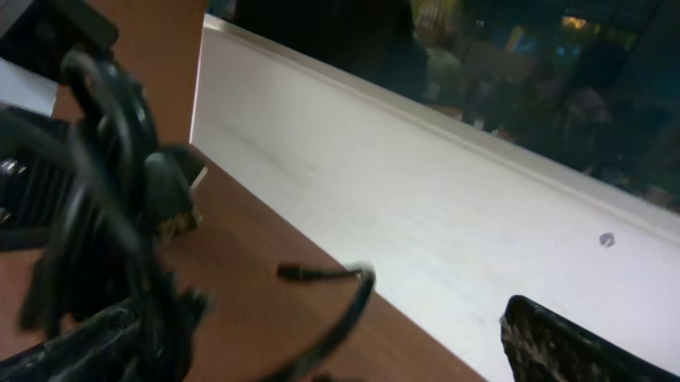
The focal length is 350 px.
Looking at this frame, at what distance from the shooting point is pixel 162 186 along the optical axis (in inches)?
4.32

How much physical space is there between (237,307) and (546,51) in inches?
26.05

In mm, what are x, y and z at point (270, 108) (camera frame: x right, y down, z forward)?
(-168, -203, 867)

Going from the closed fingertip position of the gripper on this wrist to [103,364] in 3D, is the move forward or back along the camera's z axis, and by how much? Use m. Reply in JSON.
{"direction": "back", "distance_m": 0.024}

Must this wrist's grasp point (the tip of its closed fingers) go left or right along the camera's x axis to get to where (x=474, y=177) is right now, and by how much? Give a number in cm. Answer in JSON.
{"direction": "right", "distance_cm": 23.1}

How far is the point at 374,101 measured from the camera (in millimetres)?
680

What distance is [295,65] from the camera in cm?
79.0

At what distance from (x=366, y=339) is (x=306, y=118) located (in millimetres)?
486

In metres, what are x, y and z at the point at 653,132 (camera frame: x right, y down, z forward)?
(0.428, -0.078, 0.463)

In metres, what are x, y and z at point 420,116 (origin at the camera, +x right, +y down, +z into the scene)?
(0.151, -0.134, 0.631)

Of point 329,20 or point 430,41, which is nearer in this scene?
point 430,41

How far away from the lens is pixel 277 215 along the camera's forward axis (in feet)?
2.964

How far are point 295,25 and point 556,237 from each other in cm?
75.3

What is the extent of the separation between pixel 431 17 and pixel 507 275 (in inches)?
19.00

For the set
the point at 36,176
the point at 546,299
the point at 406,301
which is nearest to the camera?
the point at 36,176

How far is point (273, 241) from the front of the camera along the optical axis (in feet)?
2.642

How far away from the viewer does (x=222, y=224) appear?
0.806 meters

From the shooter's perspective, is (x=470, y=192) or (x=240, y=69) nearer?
(x=470, y=192)

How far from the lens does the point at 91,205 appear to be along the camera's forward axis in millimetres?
100

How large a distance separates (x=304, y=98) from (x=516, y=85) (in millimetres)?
436

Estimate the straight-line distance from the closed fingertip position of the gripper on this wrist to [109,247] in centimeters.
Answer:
7.2

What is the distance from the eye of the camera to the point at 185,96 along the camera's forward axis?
1.034 m

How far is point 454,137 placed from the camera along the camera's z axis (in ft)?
1.950

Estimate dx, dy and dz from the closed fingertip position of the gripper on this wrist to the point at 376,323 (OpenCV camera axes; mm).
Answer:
(77, 228, 580)

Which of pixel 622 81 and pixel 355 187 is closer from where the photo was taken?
pixel 622 81

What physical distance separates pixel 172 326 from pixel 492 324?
0.631m

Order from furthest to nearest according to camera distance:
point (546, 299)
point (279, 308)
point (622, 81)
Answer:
point (279, 308), point (546, 299), point (622, 81)
